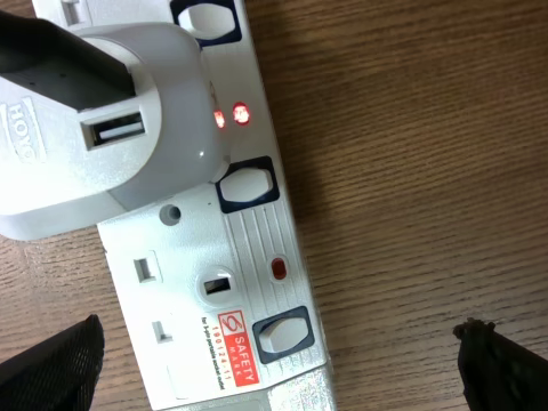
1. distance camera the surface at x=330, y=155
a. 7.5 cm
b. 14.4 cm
b
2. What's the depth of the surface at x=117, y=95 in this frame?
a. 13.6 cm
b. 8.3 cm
b
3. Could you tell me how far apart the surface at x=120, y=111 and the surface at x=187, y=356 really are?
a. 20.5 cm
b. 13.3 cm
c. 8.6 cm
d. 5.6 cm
c
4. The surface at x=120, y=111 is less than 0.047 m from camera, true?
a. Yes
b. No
b
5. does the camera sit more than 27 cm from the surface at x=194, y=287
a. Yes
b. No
b
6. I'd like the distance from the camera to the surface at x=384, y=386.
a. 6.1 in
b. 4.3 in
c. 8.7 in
a
